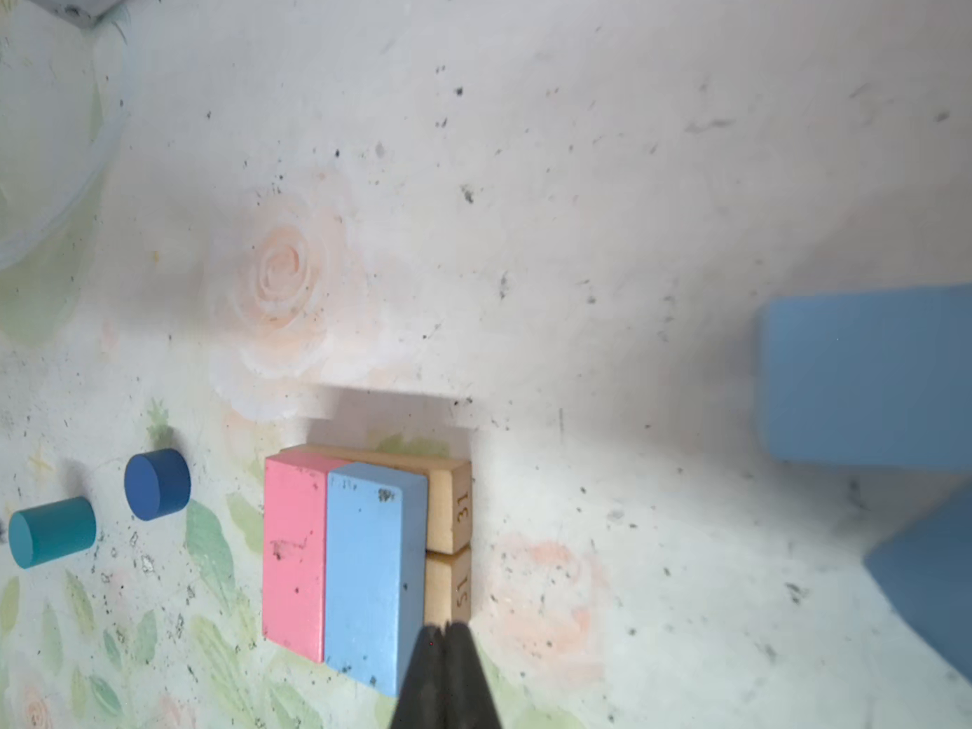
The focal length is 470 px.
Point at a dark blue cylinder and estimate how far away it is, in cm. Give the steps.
Position in the image: (155, 472)
Endpoints: (125, 491), (189, 477)
Span in the image = √((189 - 125)² + (491 - 477)²) = 66 px
Real span ≈ 3.1 cm
Depth = focal length × real span / span in the image = 470 × 3.1 / 66 = 22.1 cm
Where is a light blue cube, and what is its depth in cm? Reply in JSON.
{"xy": [874, 364], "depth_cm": 8.3}
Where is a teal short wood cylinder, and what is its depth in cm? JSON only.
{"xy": [52, 530], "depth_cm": 25.9}
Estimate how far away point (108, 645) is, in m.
0.278
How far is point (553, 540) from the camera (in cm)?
14.4
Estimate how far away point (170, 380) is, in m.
0.234
